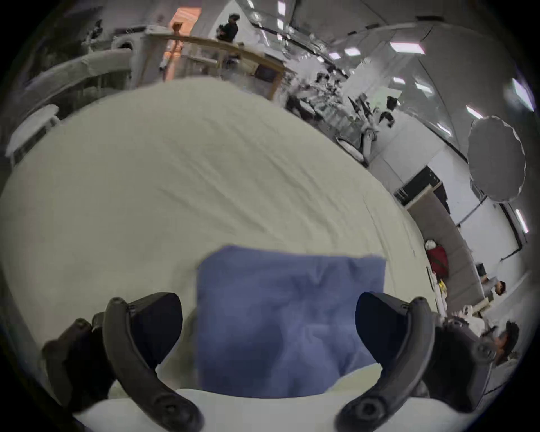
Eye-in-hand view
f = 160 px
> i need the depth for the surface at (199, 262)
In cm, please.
15.2
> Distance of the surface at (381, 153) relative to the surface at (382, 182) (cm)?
68.1
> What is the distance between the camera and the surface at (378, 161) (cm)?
280.2
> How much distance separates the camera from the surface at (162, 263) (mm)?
130
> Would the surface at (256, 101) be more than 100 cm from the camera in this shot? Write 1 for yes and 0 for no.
0
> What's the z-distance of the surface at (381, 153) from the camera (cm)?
274.2
